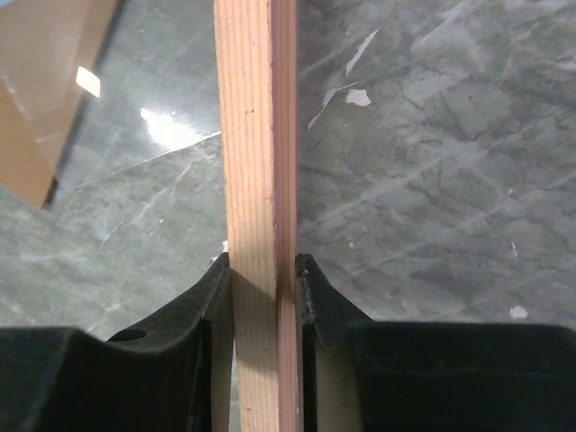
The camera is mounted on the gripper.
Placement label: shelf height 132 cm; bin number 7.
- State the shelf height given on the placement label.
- The shelf height is 132 cm.
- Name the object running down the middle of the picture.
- A long wooden bar.
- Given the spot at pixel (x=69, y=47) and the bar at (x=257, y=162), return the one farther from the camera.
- The spot at pixel (x=69, y=47) is the more distant one.
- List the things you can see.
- A wooden bar, black gripper fingers, a grey marble-patterned surface, and a flat, clear-looking item with a brown edge.
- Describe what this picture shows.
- A black two-fingered gripper is closed around a long, light wooden bar above a grey, marble-patterned surface, with a brown-edged flat item at the upper left.
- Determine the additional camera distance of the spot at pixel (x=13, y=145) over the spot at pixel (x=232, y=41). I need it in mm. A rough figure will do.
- About 65 mm.
